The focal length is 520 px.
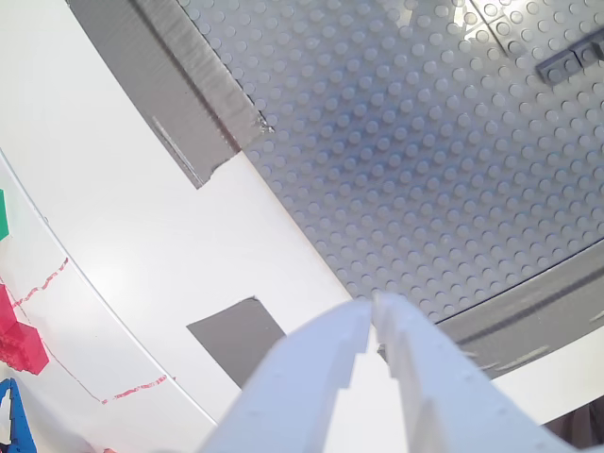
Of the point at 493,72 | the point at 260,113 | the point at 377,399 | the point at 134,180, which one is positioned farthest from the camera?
the point at 377,399

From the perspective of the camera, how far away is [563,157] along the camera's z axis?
187mm

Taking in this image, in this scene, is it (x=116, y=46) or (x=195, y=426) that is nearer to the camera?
(x=116, y=46)

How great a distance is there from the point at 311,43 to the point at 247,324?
0.143 m

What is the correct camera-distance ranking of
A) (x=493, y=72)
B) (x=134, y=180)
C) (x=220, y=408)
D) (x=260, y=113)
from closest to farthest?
(x=493, y=72)
(x=260, y=113)
(x=134, y=180)
(x=220, y=408)

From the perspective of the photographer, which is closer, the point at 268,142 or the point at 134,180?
the point at 268,142

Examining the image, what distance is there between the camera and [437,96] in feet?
0.619

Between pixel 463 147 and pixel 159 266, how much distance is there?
16.0cm

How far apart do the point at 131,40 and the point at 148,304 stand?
14.3cm

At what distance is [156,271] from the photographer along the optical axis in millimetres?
254

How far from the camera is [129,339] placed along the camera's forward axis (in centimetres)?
28.0

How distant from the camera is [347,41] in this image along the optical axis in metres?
0.187

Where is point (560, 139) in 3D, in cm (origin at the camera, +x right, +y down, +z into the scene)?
(9.0, -2.7, 18.4)

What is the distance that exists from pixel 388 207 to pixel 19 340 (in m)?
0.274

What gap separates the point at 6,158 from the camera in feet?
0.812

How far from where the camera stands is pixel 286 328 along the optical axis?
0.252 metres

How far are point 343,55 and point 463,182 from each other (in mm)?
69

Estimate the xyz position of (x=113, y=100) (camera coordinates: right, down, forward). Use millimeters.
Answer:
(-102, -50, 219)

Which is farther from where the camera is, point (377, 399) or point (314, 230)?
point (377, 399)

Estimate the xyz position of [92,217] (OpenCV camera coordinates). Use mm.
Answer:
(-127, 6, 249)

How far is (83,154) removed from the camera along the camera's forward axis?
0.769 feet

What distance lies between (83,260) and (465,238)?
20.6 centimetres

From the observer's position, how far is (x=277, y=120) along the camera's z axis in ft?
0.675
